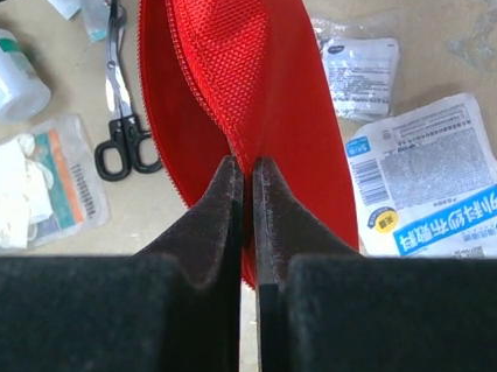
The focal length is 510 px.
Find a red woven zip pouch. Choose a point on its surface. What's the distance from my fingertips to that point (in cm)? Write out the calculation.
Where the fingertips would meet: pixel (249, 166), depth ≈ 15.0 cm
Red woven zip pouch: pixel (236, 95), depth ≈ 12.9 cm
Ahead = object depth - fingertip depth = 12.9 - 15.0 = -2.1 cm
Right of the fingertips ≈ -0.3 cm
Down from the fingertips ≈ -2.0 cm
Distance = √(ahead² + right² + down²) = √((-2.1)² + (-0.3)² + (-2.0)²) = 2.9 cm
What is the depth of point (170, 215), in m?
0.39
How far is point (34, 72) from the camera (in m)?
0.41
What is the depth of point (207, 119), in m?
0.18
